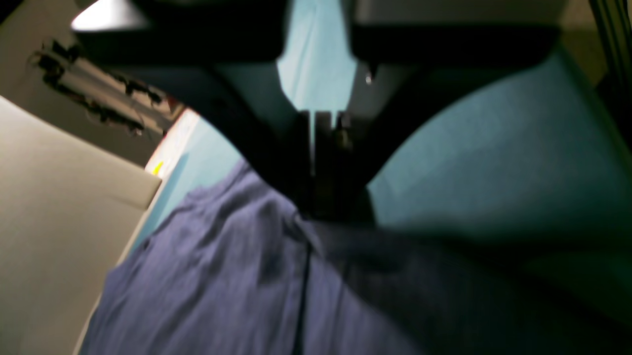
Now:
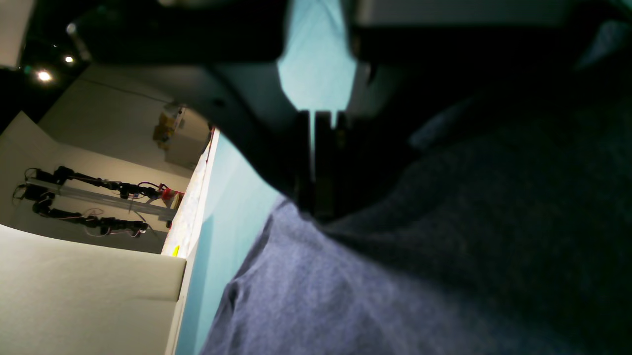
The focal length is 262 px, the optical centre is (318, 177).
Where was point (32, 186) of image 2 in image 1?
[47, 56]
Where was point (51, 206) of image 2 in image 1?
[59, 81]
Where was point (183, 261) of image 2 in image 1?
[159, 180]
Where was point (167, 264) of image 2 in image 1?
[144, 179]
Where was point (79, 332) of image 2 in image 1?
[58, 210]
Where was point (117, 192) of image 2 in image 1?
[123, 86]
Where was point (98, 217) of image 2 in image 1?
[101, 106]
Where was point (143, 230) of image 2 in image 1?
[140, 131]
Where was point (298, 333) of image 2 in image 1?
[185, 274]
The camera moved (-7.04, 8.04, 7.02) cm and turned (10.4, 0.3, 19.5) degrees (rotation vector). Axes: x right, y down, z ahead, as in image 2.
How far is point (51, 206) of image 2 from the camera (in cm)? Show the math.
Same point in image 1: (59, 81)
Lens distortion: small
With the camera's turn undone = (59, 81) rotated by (-10.4, -0.3, -19.5) degrees = (52, 220)
Shift in y = 220 - 206 = 14 px
Pixels from centre = 220 - 177 = 43 px
Depth = (focal length × move down - pixels from centre × move ahead) / shift = (262 × 8.04 - 43 × 7.02) / 14 = (2106.48 - 301.86) / 14 = 1804.62 / 14 = 128.9 cm
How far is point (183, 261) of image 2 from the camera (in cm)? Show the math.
Same point in image 1: (159, 180)
Lens distortion: small
With the camera's turn undone = (159, 180) rotated by (-10.4, -0.3, -19.5) degrees = (170, 283)
Shift in y = 283 - 261 = 22 px
Pixels from centre = 283 - 177 = 106 px
Depth = (focal length × move down - pixels from centre × move ahead) / shift = (262 × 8.04 - 106 × 7.02) / 22 = (2106.48 - 744.12) / 22 = 1362.36 / 22 = 61.9 cm
